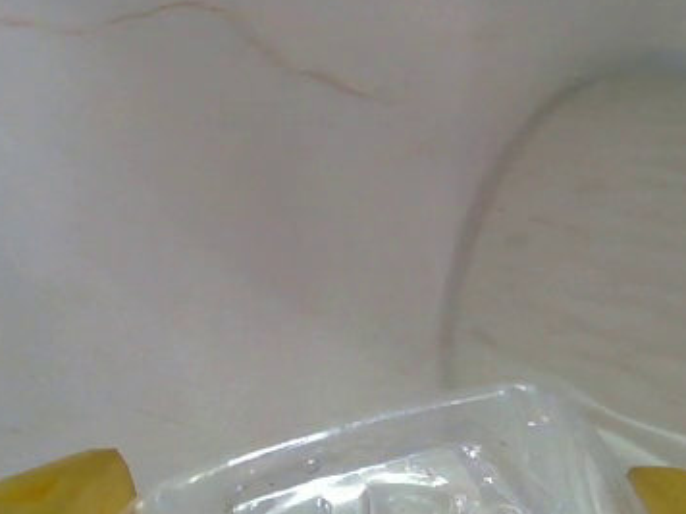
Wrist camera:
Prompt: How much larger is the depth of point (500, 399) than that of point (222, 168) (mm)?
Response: around 47 mm

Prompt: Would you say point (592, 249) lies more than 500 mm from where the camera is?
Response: no

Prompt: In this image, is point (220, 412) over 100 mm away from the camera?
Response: yes

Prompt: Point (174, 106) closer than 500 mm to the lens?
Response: yes

